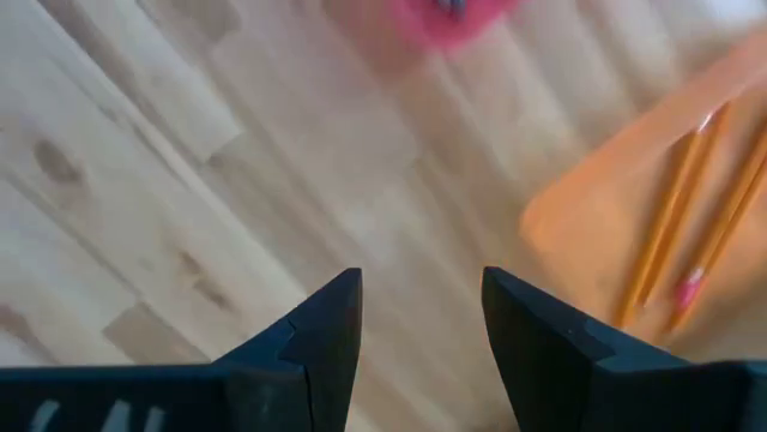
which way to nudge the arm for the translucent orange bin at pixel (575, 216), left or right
Right

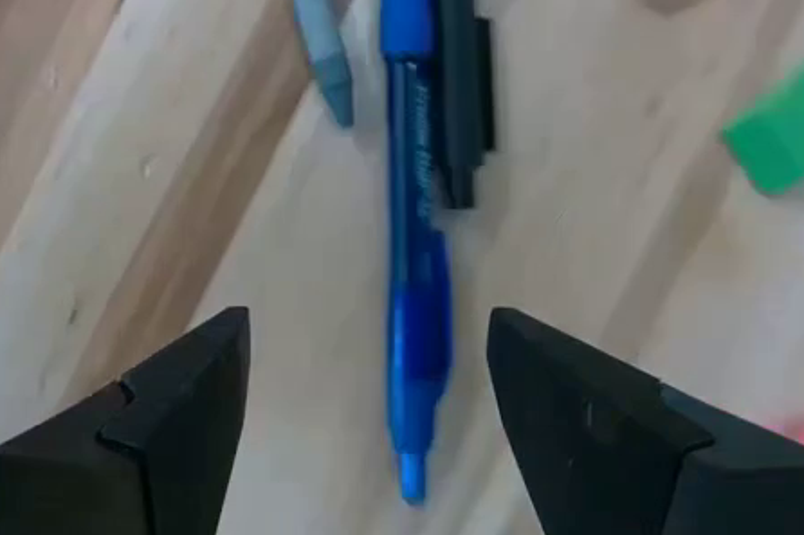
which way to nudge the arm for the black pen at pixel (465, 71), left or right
Right

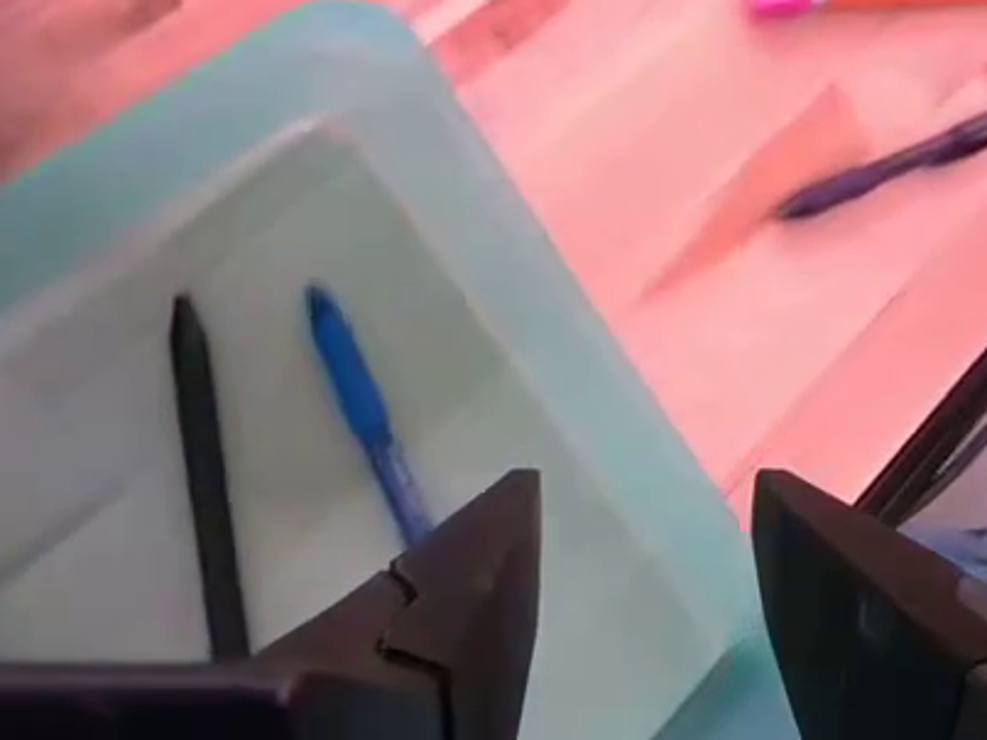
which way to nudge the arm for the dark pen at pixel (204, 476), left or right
Left

